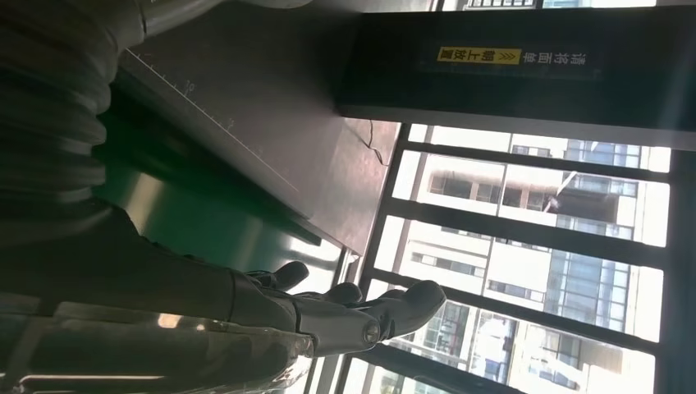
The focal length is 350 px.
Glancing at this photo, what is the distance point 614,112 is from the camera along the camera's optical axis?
1.010ft

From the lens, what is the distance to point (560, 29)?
0.329 metres

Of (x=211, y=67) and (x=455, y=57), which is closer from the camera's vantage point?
(x=211, y=67)

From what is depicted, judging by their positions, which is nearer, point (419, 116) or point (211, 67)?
point (211, 67)

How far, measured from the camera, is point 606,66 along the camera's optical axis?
0.313 meters

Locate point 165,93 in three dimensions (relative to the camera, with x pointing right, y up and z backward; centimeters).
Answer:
(-10.1, 6.1, -19.6)

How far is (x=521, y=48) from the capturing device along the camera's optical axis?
0.337 metres

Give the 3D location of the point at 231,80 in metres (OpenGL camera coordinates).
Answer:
(-0.079, 0.083, -0.241)

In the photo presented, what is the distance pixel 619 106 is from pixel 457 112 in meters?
0.136

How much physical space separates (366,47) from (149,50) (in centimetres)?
25.5

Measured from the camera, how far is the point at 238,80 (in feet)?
0.810

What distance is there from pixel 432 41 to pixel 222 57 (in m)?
0.230

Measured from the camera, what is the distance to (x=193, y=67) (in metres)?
0.210

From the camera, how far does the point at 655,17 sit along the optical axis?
307 mm

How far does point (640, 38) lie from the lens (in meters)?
0.308

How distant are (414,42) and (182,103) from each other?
25.8 centimetres

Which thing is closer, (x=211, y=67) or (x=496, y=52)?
(x=211, y=67)

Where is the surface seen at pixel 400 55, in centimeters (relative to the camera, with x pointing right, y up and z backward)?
(5.7, 15.5, -37.3)

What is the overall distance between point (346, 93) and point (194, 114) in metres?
0.204

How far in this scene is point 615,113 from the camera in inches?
12.10

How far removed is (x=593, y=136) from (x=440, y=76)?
153 millimetres
